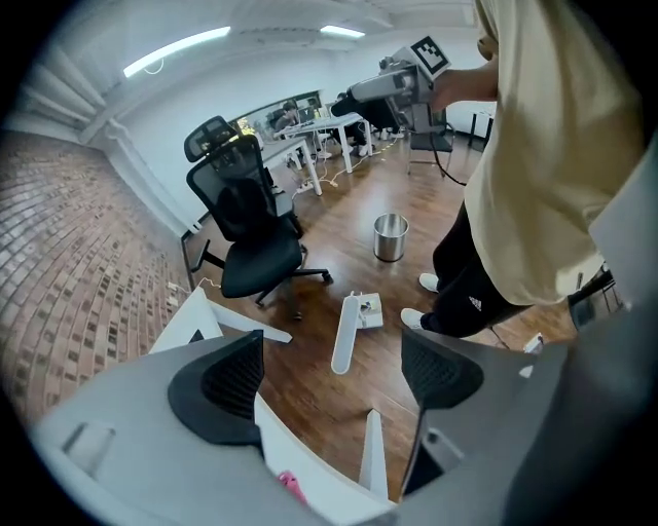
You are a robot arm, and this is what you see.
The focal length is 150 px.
What is the maximum extent of the small steel trash can? Round it. Spell it out.

thirty-five centimetres

Measure the width of the small steel trash can from the image. Round it. Spell it out.

twenty centimetres

